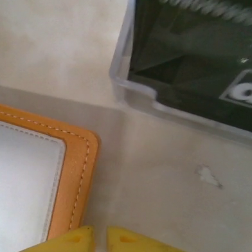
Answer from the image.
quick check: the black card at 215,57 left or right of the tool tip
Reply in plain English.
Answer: Relative to the end effector, the black card at 215,57 falls on the right.
